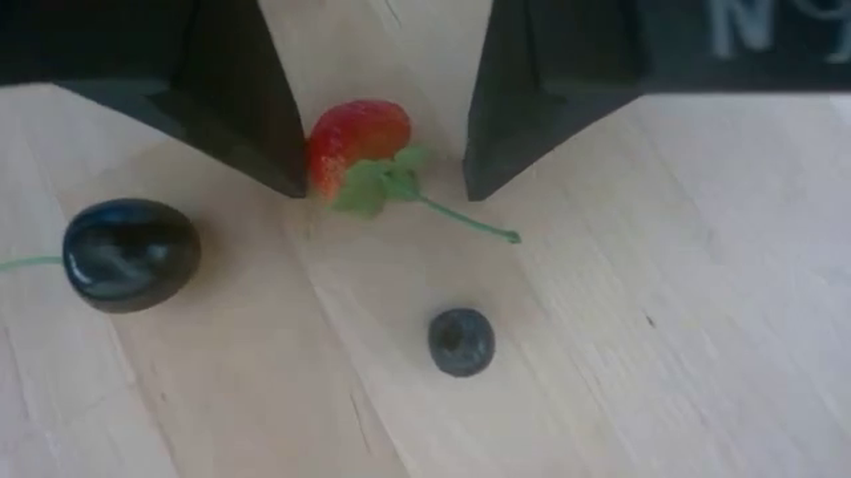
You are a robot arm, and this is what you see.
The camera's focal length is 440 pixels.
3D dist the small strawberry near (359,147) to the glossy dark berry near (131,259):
5.2 cm.
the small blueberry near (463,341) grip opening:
1.5 cm.
